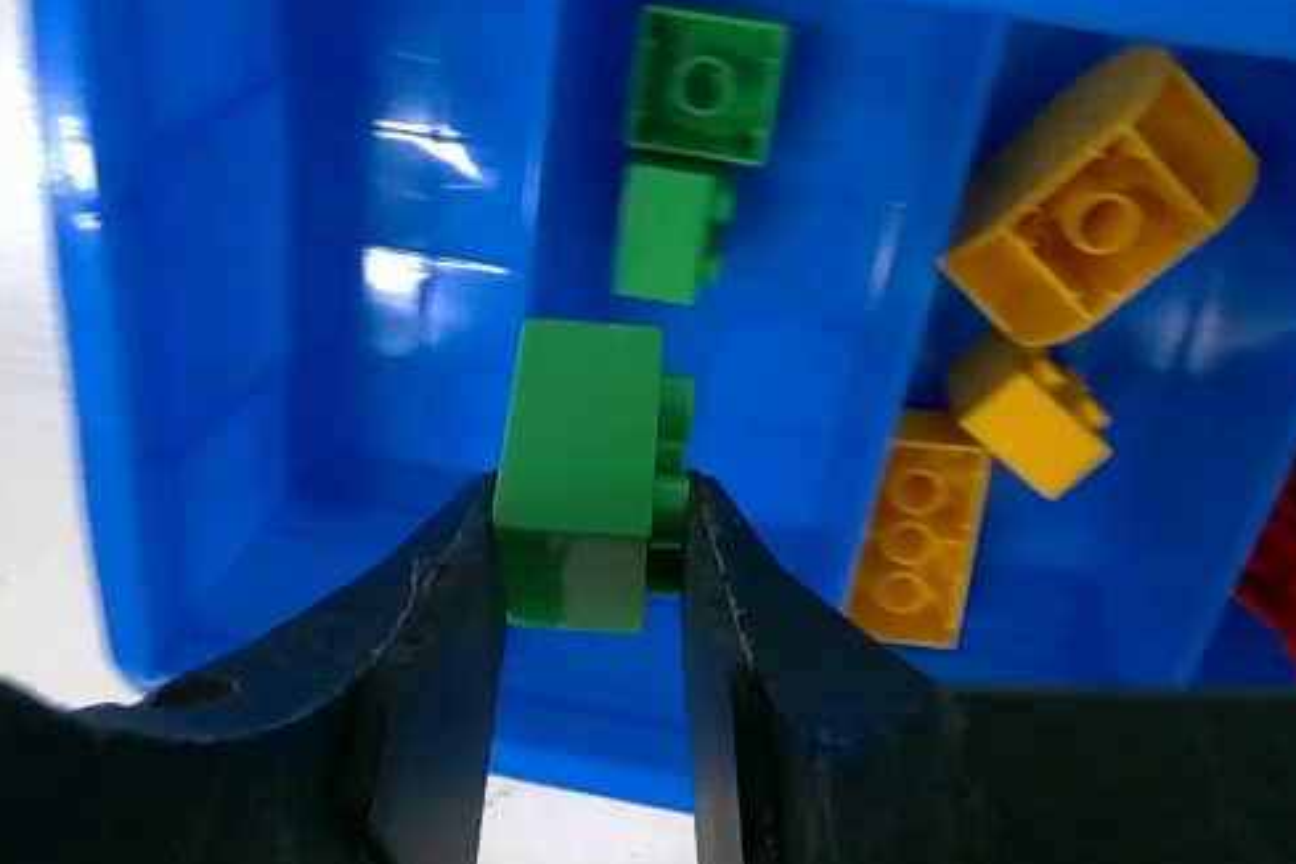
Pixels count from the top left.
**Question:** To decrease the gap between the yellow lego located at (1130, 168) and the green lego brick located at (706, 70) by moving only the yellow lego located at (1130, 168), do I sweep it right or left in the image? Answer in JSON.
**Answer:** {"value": "left"}

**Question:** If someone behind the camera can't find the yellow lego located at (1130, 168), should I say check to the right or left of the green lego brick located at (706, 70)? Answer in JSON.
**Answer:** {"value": "right"}

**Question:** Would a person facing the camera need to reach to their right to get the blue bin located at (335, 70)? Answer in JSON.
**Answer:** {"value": "yes"}

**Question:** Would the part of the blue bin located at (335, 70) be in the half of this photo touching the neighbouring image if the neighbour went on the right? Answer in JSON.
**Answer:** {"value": "no"}

